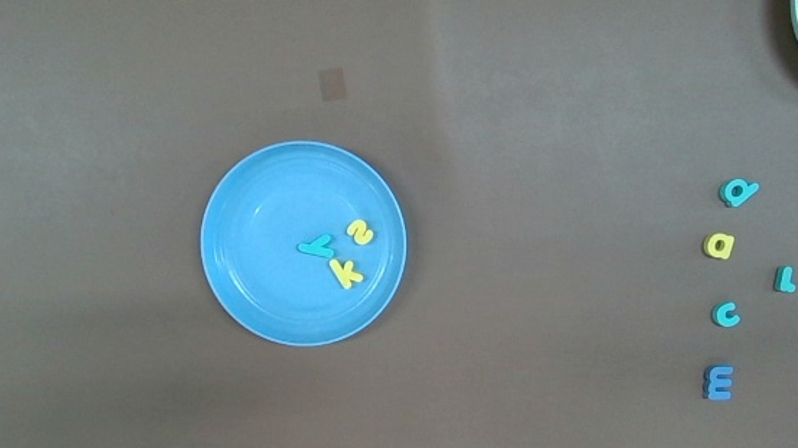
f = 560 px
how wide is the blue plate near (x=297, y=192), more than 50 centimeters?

no

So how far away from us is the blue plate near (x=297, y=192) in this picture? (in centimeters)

55.1 centimeters

